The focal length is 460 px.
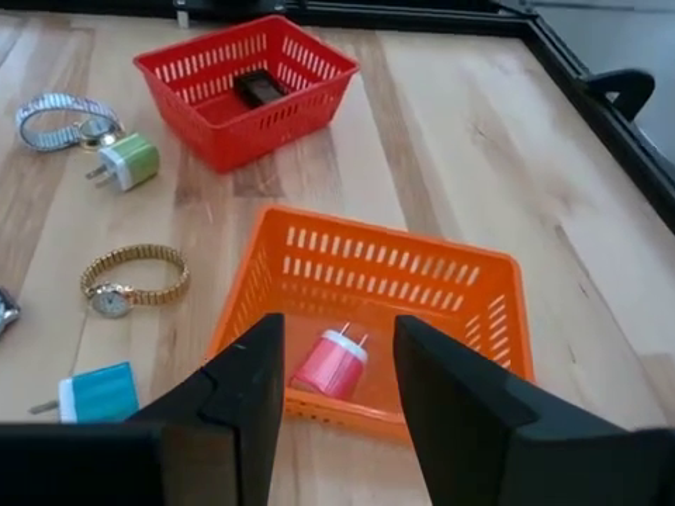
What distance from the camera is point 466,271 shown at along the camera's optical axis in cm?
28.0

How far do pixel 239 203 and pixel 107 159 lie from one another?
0.101m

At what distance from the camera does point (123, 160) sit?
31.8 cm

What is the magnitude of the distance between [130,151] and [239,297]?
16.9cm

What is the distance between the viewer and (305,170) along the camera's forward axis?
14.95 inches

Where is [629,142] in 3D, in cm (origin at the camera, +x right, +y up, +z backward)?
(26.9, 10.2, -44.6)

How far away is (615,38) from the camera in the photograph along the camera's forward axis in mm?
2881

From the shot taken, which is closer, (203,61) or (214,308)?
(214,308)

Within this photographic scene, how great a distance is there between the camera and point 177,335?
10.57 inches

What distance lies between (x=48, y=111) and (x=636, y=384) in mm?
480

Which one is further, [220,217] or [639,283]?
[639,283]

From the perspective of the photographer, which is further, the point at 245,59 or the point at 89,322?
the point at 245,59

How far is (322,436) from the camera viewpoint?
0.806ft

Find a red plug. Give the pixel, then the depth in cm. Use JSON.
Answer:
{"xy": [329, 361], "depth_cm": 24.0}

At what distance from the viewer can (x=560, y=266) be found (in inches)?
13.98

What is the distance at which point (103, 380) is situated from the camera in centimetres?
21.6

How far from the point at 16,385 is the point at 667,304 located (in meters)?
0.429

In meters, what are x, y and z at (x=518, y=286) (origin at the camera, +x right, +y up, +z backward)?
(0.098, -0.018, -0.259)
